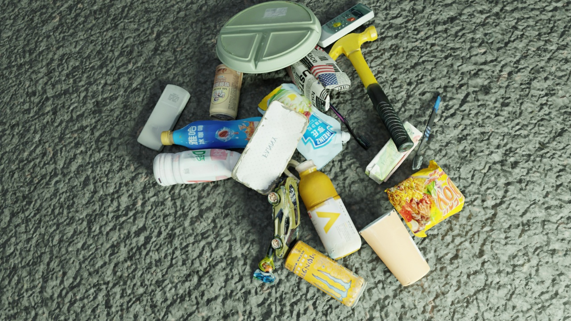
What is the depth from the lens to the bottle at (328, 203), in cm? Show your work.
Opposite edges: (302, 162), (349, 254)
Real span across the line of sight ≈ 19.5 cm
Span in pixels = sqrt((349 - 302)^2 + (254 - 162)^2) = 103 px
Focal length ≈ 410 px
Distance = focal length * real span / span in pixels = 410 * 19.5 / 103 = 77.6 cm
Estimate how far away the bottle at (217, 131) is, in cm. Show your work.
Opposite edges: (161, 138), (254, 132)
Real span across the line of sight ≈ 19.3 cm
Span in pixels = sqrt((254 - 161)^2 + (138 - 132)^2) = 93 px
Distance = focal length * real span / span in pixels = 410 * 19.3 / 93 = 85.1 cm
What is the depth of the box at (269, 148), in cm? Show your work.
Opposite edges: (292, 109), (247, 187)
Real span across the line of sight ≈ 17.0 cm
Span in pixels = sqrt((292 - 247)^2 + (187 - 109)^2) = 90 px
Distance = focal length * real span / span in pixels = 410 * 17.0 / 90 = 77.4 cm
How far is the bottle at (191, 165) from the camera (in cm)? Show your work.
Opposite edges: (152, 170), (237, 161)
Real span across the line of sight ≈ 17.2 cm
Span in pixels = sqrt((237 - 152)^2 + (170 - 161)^2) = 85 px
Distance = focal length * real span / span in pixels = 410 * 17.2 / 85 = 83.0 cm
